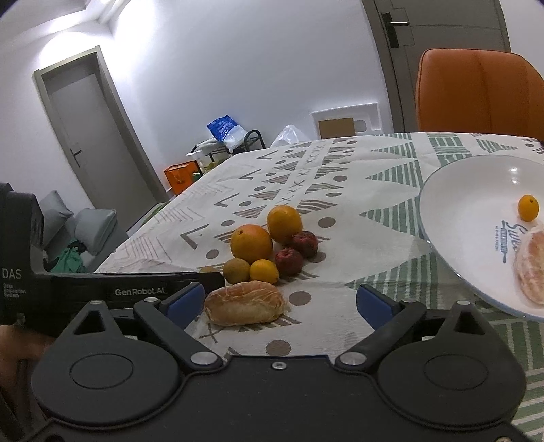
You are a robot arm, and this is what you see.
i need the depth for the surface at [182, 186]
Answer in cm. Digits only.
251.1
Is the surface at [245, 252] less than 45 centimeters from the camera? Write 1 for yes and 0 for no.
1
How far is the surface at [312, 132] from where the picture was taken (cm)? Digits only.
171.3
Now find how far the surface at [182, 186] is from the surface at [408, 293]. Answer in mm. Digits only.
2639
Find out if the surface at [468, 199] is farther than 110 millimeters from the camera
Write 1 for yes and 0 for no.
1
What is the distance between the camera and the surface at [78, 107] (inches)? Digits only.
67.9
